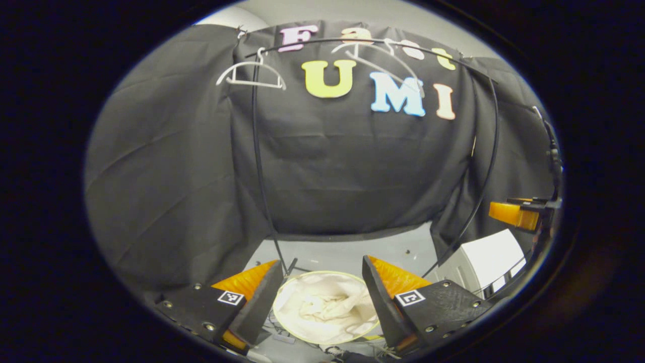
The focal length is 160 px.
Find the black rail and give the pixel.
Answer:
[352, 40]

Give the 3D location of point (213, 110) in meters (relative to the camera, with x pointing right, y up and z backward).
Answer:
(-0.630, 0.492, -0.685)

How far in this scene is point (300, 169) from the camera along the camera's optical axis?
997 millimetres

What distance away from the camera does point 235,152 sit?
3.036ft

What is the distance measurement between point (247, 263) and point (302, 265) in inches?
17.09

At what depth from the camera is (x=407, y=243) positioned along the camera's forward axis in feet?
3.852

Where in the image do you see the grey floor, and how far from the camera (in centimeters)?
(347,252), 116.6 centimeters

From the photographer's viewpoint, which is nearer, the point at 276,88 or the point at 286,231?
the point at 276,88

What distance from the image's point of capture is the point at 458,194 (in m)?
1.005

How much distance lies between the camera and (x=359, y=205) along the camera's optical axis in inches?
44.43

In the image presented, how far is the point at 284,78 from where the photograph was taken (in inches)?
27.95

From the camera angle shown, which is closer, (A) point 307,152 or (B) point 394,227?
(A) point 307,152

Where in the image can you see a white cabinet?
[486, 259]

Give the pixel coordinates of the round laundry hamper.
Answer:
[302, 335]

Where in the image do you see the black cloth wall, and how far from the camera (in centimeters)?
(332, 161), 96.5 centimeters

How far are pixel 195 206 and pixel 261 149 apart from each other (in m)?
0.558

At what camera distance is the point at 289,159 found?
964 mm

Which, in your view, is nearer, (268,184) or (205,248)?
(205,248)

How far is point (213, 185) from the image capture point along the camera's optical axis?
2.567 ft

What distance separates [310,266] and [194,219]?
2.878 feet

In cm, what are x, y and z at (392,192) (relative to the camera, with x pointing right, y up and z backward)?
(50.4, -6.0, -107.4)

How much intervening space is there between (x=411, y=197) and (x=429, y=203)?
232mm
